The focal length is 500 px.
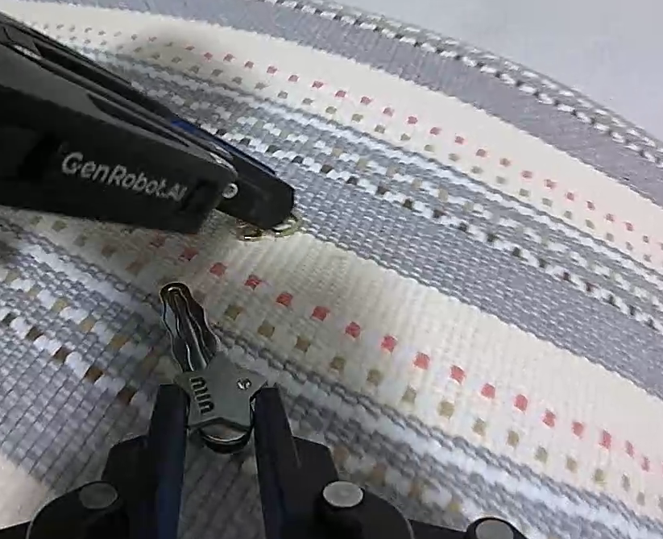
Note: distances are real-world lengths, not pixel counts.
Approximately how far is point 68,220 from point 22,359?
2.44 inches

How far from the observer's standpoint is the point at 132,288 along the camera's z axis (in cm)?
15.9

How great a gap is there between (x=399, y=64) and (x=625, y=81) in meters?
0.153

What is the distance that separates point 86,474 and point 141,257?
0.080 meters

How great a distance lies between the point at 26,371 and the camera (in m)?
0.133

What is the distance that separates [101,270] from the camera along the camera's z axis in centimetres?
16.2

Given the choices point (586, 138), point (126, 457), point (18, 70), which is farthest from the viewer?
point (586, 138)

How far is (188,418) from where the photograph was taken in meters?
0.117

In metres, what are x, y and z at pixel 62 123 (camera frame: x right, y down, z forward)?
(-0.040, -0.023, 0.064)

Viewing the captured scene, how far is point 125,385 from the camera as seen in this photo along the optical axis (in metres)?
0.138

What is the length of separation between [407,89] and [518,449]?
186 mm

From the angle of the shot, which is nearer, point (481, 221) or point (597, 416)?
point (597, 416)

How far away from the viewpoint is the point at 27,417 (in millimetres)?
124

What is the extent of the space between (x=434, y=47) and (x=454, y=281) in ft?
0.543

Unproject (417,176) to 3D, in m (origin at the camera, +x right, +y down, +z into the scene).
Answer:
(0.040, -0.042, 0.219)

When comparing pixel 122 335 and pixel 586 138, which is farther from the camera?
pixel 586 138

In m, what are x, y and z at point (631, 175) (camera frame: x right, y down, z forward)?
(0.181, -0.054, 0.250)

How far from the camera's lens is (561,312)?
0.188 m

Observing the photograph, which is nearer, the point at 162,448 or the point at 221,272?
the point at 162,448

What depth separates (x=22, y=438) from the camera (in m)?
0.120

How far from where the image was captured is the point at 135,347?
14.7 centimetres

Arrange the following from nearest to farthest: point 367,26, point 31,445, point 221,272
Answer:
point 31,445, point 221,272, point 367,26

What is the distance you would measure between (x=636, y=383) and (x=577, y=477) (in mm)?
55
